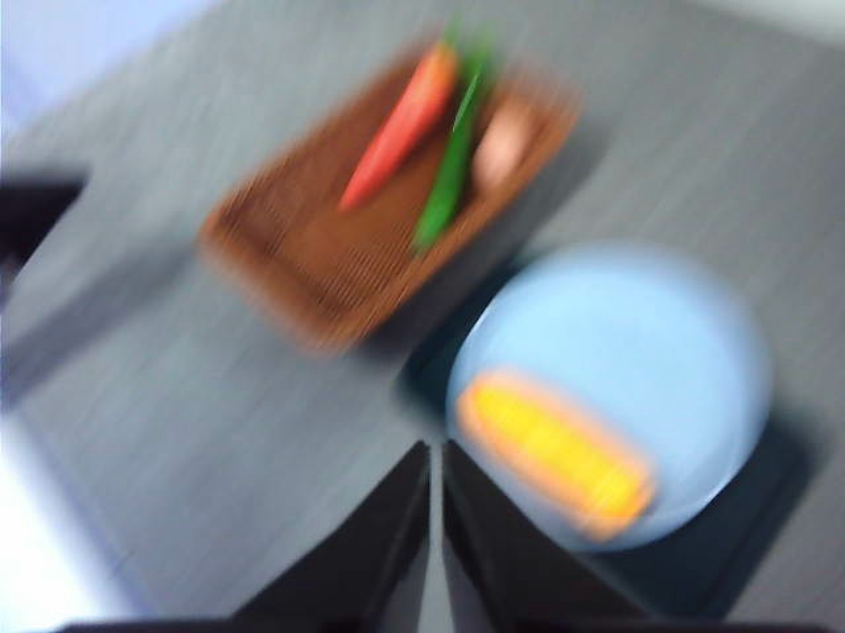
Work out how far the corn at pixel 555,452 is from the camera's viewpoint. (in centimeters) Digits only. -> 37.7
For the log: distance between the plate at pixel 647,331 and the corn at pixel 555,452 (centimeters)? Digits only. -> 14.3
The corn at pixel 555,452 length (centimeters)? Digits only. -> 14.1
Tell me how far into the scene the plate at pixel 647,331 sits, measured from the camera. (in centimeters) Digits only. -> 46.1
